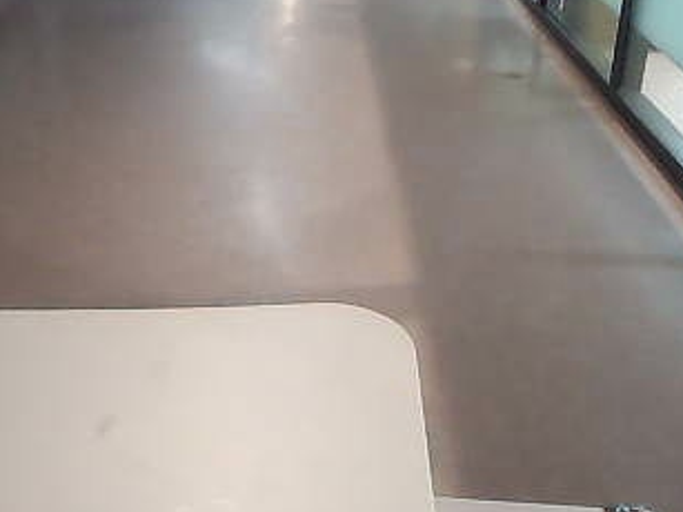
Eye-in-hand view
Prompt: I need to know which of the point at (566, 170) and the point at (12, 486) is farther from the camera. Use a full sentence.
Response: Checking the point at (566, 170) against the point at (12, 486), the farther from the camera turns out to be the point at (566, 170).

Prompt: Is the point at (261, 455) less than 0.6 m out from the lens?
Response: Yep

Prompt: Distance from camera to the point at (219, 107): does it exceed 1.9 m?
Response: Yep

